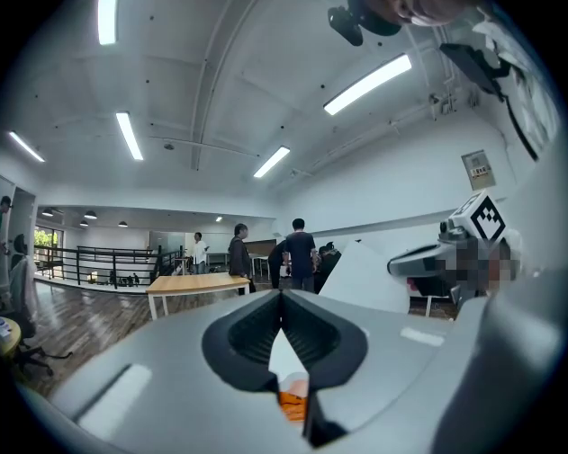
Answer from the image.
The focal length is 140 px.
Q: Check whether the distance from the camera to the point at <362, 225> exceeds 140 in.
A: no
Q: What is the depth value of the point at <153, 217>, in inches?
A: ~150.8 in
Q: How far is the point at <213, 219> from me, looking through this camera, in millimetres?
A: ~4681 mm
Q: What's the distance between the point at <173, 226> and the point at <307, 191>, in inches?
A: ~193.4 in
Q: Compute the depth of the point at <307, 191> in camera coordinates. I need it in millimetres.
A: ~3352 mm
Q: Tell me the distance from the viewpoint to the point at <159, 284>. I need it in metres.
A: ~1.109 m
